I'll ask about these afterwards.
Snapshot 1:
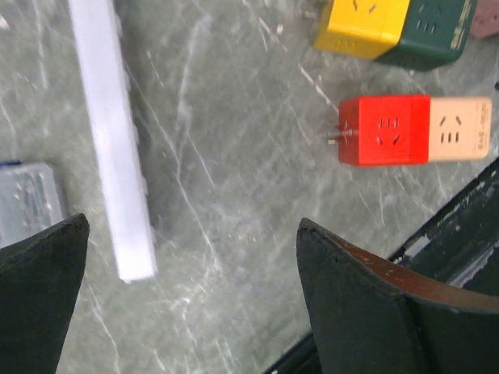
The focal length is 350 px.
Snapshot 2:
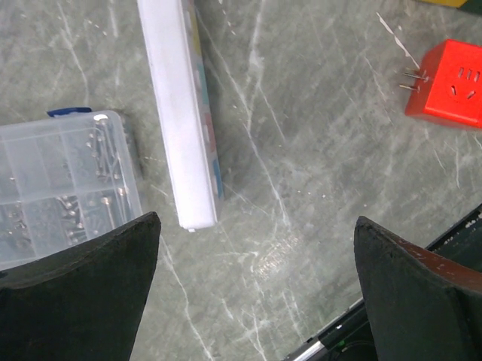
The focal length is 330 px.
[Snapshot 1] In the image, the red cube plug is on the right.
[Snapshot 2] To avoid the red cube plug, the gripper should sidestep left.
